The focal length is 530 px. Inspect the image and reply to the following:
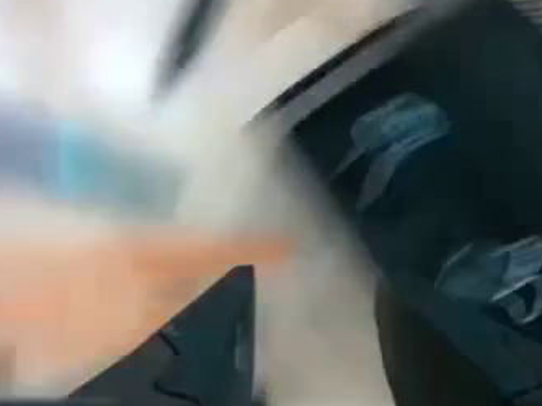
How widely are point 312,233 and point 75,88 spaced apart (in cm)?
11.4

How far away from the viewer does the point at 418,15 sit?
0.199m

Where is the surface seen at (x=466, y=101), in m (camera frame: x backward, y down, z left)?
(-0.189, -0.036, -0.070)

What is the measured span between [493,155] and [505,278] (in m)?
0.042

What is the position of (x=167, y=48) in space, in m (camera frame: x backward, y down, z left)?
(-0.214, -0.062, 0.042)

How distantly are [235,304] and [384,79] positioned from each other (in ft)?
0.444

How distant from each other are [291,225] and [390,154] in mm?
44

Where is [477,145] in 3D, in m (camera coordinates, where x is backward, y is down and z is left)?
(-0.185, -0.020, -0.072)

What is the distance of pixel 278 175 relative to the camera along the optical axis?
0.647ft

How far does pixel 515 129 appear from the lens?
0.184 metres

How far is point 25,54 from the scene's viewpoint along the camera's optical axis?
0.225m

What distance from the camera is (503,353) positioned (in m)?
0.070

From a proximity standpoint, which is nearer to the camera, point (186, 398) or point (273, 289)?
point (186, 398)

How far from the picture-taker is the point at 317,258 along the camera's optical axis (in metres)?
0.189

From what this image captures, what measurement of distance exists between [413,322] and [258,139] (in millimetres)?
126

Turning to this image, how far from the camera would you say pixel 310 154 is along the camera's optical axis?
0.644ft

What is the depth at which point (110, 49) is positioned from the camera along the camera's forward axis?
0.719 feet

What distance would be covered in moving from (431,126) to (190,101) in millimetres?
92

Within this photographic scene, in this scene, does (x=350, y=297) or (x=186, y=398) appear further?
(x=350, y=297)

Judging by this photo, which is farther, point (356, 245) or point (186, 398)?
point (356, 245)

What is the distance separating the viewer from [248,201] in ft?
0.647

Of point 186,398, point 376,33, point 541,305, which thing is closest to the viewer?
point 186,398

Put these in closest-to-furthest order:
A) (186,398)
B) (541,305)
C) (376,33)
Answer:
(186,398) < (541,305) < (376,33)
